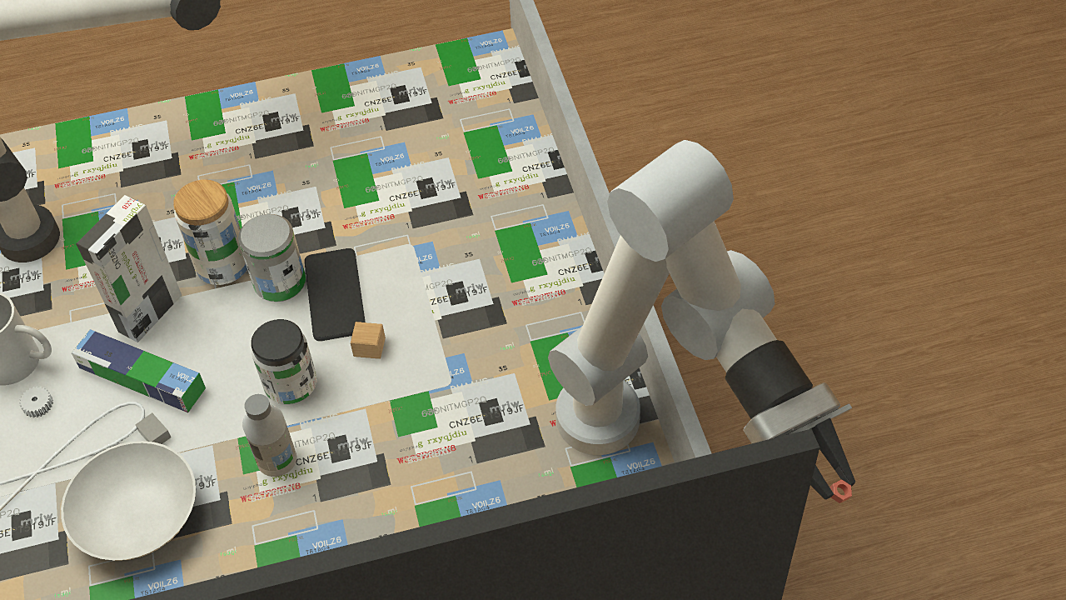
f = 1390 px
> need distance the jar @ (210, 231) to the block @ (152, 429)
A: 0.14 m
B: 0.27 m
B: 0.27 m
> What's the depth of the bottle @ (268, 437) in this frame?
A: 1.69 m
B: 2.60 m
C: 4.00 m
A: 1.69 m
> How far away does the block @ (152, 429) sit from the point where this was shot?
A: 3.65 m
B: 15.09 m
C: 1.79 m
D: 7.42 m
C: 1.79 m
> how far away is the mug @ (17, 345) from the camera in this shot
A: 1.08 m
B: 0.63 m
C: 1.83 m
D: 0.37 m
C: 1.83 m
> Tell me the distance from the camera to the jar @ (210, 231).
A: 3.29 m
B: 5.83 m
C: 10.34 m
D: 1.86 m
D: 1.86 m
